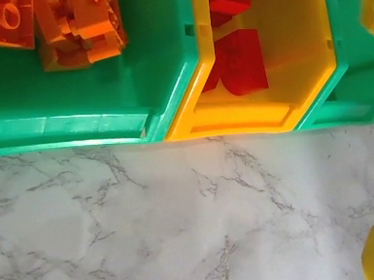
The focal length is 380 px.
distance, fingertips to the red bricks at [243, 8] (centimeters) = 22.4
